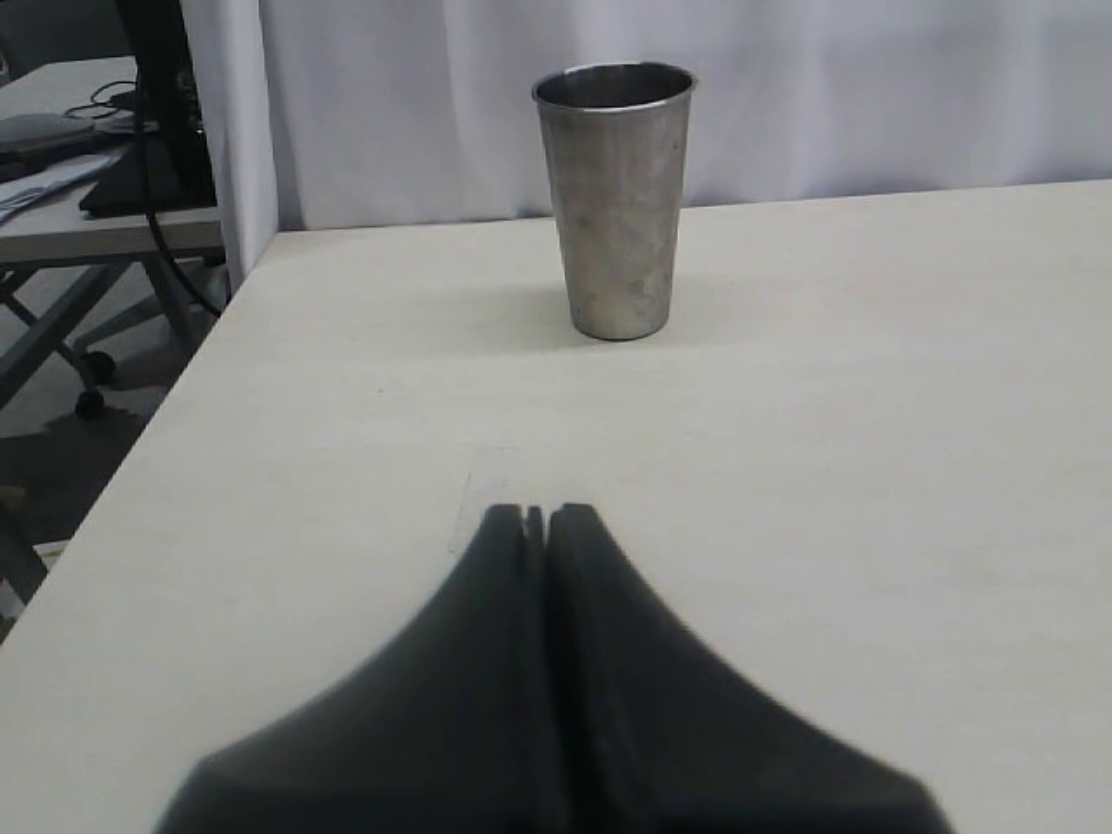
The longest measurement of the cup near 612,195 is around 16 centimetres.
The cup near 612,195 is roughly 7 centimetres across.
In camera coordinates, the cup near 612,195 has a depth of 46 centimetres.
